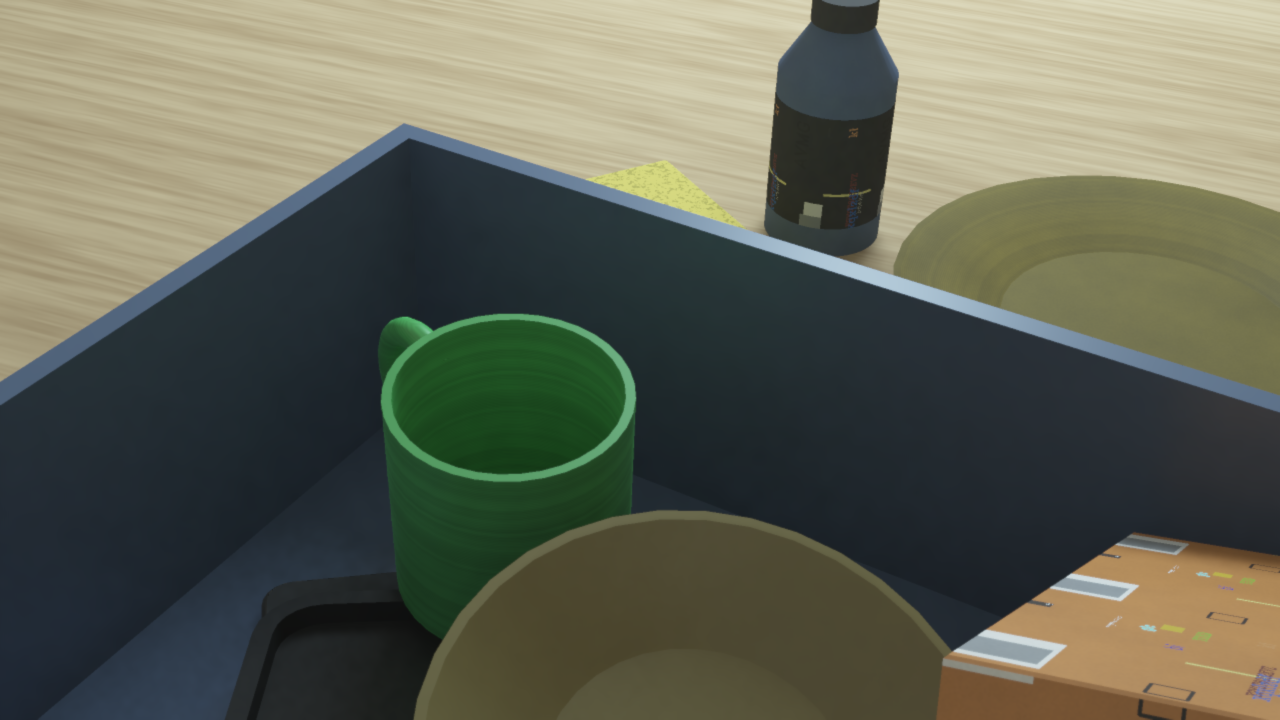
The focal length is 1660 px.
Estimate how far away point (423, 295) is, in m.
0.65
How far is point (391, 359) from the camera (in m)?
0.56
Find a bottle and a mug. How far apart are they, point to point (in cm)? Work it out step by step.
Bottle: at (831, 131), depth ≈ 74.6 cm
Mug: at (497, 425), depth ≈ 56.3 cm
Difference across the image ≈ 18.4 cm
Depth difference = 74.6 - 56.3 = 18.3 cm
Straight-line distance = sqrt(difference across the image^2 + depth difference^2) = sqrt(18.4^2 + 18.3^2) = 26.0 cm
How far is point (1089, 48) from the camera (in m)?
0.99
